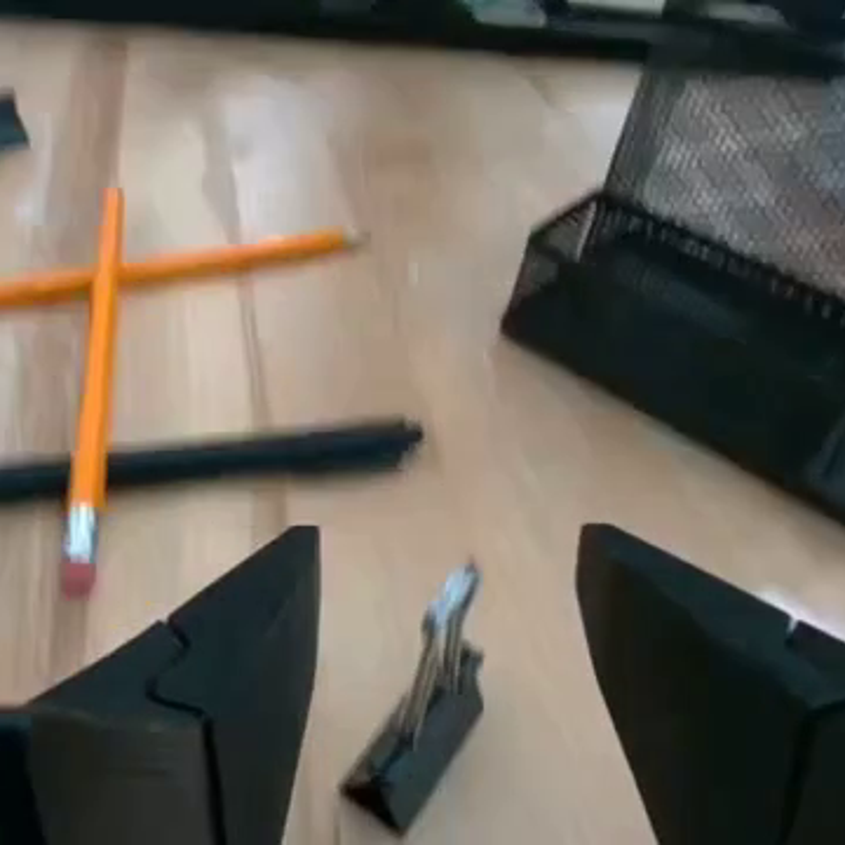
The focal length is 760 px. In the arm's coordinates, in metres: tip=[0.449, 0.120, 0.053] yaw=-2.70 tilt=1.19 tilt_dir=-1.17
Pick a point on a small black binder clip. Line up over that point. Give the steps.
Small black binder clip: at (423, 702)
Where the gripper would land: (412, 687)
Gap right in the picture ≈ 0.002 m
Gap up in the picture ≈ -0.002 m
Picture right, in the arm's axes = (cos(yaw), sin(yaw)) = (cos(-2.70), sin(-2.70)) = (-0.904, -0.427)
Picture up, in the arm's axes = (-sin(yaw), cos(yaw)) = (0.427, -0.904)
Move = gap right × picture right + gap up × picture up = 0.002 × (-0.904, -0.427) + (-0.002) × (0.427, -0.904) = (-0.003, 0.001) m
New position = tip + move = (0.449, 0.120) + (-0.003, 0.001) = (0.446, 0.121) m
Distance to move = √((-0.003)² + 0.001²) = 0.003 m
Lined up before the move (within 0.02 m)? 0.003 < 0.02, so yes
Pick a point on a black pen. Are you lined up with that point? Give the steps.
Black pen: at (139, 461)
Where the gripper would land: (412, 687)
Gap right in the picture ≈ -0.065 m
Gap up in the picture ≈ 0.067 m
Picture right, in the arm's axes = (cos(yaw), sin(yaw)) = (cos(-2.70), sin(-2.70)) = (-0.904, -0.427)
Picture up, in the arm's axes = (-sin(yaw), cos(yaw)) = (0.427, -0.904)
Move = gap right × picture right + gap up × picture up = -0.065 × (-0.904, -0.427) + 0.067 × (0.427, -0.904) = (0.087, -0.033) m
New position = tip + move = (0.449, 0.120) + (0.087, -0.033) = (0.536, 0.087) m
Distance to move = √(0.087² + (-0.033)²) = 0.093 m
Lined up (within 0.02 m)? 0.093 ≥ 0.02, so no
